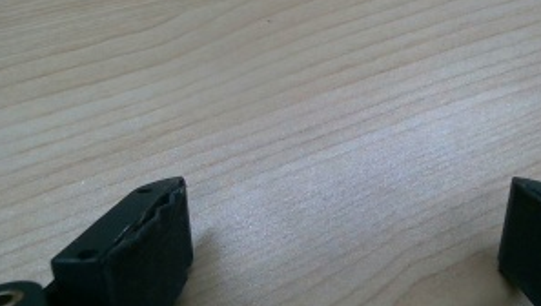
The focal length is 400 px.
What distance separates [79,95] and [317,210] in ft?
0.287

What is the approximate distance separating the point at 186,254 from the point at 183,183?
1.9 centimetres

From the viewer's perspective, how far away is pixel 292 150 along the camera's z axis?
119 millimetres

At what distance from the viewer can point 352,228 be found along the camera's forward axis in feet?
0.341

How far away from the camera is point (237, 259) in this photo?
0.337 ft

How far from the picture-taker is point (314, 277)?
98 mm

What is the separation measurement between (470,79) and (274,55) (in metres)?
0.067

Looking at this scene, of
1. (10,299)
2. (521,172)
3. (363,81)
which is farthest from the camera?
(363,81)

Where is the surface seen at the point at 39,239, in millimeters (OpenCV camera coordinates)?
(-62, 23, 110)

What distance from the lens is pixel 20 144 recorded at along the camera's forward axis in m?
0.128

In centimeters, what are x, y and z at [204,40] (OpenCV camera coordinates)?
(-2.3, -3.9, 14.5)

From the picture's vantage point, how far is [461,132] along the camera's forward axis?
0.117 metres

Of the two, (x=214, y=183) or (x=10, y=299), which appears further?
(x=214, y=183)

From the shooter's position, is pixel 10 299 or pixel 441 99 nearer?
pixel 10 299

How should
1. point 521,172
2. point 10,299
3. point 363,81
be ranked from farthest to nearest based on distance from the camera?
point 363,81, point 521,172, point 10,299

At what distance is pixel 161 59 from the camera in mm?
142

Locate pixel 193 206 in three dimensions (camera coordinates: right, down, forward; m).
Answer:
(-0.021, 0.015, 0.112)

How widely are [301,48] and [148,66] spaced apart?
5.3 cm

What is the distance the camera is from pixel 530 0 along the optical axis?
0.145 meters

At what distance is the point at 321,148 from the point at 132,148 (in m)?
0.057

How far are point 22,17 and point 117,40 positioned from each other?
1.60 inches

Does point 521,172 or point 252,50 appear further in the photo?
point 252,50

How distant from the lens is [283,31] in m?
0.145
